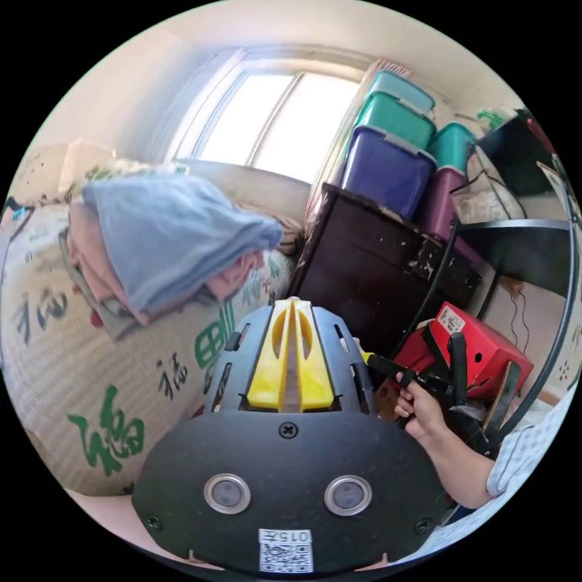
Give the depth of the surface at (341, 265) relative to the camera. I need it in cm.
Approx. 59.3 cm
From this vantage point, how far off is the surface at (335, 259) (cm)?
Approx. 59.4 cm
